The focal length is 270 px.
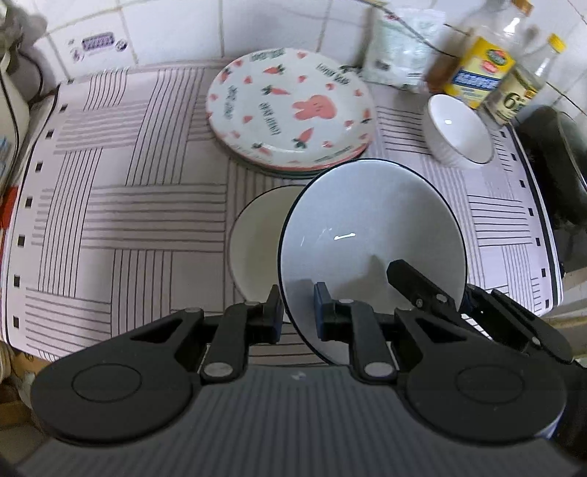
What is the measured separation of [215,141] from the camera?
313 mm

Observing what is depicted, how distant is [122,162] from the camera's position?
28.8cm

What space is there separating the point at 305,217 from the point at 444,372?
12.0 centimetres

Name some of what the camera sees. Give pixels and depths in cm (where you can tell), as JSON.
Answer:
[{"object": "striped mat", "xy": [121, 213], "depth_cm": 26.9}, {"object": "dark pot", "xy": [561, 161]}, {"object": "small white bowl", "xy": [457, 134], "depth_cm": 34.7}, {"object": "cream plate", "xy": [257, 242]}, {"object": "carrot-and-rabbit plate", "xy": [290, 110], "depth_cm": 31.2}]

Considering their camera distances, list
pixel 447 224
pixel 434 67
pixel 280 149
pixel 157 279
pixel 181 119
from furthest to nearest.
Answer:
pixel 434 67 > pixel 181 119 > pixel 280 149 > pixel 157 279 > pixel 447 224

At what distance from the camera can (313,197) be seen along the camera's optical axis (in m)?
0.162

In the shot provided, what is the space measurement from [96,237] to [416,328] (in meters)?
0.323

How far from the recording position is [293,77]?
330mm

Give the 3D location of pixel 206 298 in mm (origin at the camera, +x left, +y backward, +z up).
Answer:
(89, -257, -69)

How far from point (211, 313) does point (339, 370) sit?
0.219 metres

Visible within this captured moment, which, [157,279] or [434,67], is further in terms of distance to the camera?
[434,67]

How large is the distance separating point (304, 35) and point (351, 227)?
1.094 ft

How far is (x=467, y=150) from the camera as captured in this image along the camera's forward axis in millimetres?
346

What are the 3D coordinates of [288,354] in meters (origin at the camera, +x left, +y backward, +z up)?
(0.008, -0.250, -0.123)

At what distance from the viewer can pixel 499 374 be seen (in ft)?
0.157

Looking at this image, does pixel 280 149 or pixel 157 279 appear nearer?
pixel 157 279

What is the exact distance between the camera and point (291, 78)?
329mm

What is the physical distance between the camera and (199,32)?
31.2cm
